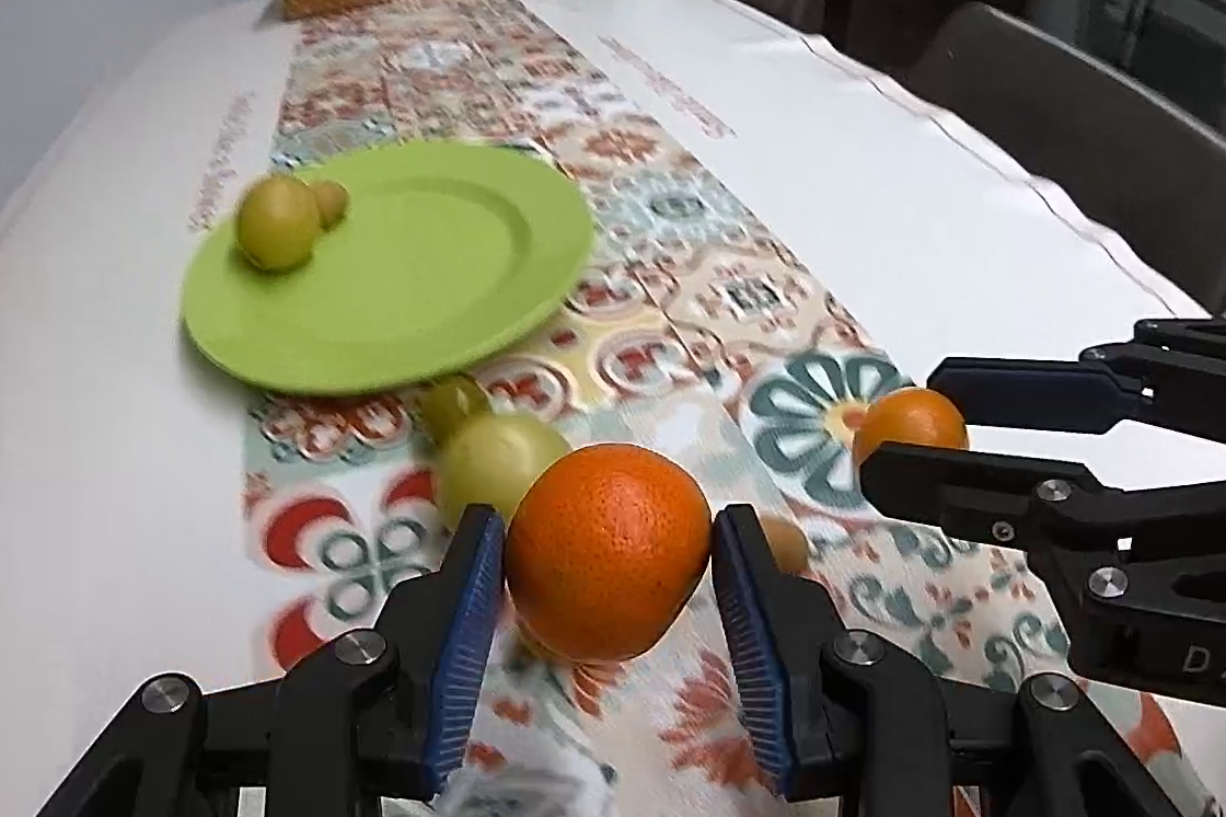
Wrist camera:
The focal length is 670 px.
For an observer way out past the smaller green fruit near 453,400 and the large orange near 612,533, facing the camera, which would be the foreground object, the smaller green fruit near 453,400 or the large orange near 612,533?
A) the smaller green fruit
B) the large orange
A) the smaller green fruit
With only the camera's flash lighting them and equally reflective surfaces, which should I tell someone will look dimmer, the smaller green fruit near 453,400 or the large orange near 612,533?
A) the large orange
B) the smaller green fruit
B) the smaller green fruit
